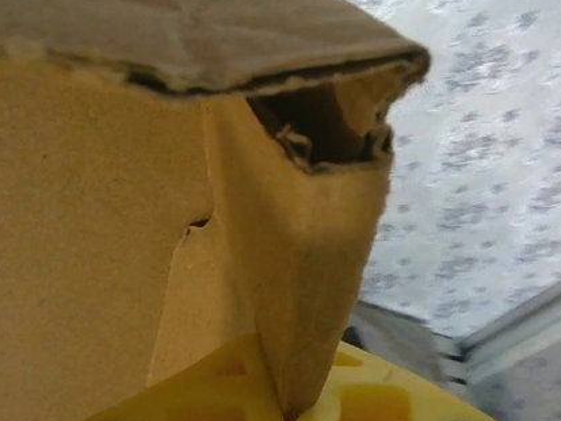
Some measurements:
[request] I wonder if the spot at 415,108 is further away from the camera than the spot at 542,312.
A) Yes B) No
[reply] B
[request] what is the distance from camera to the spot at 527,284 minus the distance to the spot at 408,224
A) 1.7 in B) 3.6 in
[reply] B
[request] I want to know how far the spot at 50,344 is from the camera.
A) 10.5 in B) 6.1 in
[reply] B
[request] What's the straight distance from the spot at 527,284 over to the spot at 405,164?
A) 16.9 in B) 10.4 in C) 6.4 in
[reply] B
[request] What's the camera depth reading for the spot at 525,167?
A) 31.3 in B) 18.4 in
[reply] B
